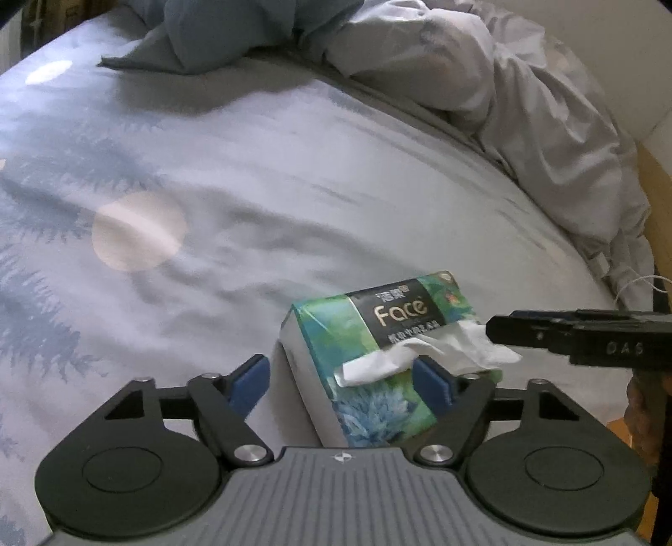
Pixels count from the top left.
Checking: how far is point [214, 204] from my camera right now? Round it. 23 centimetres
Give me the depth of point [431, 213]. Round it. 35 centimetres
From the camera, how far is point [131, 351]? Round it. 15 centimetres
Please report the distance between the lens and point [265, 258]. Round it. 23 centimetres
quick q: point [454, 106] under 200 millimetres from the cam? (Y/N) N
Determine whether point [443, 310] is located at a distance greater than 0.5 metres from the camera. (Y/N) N
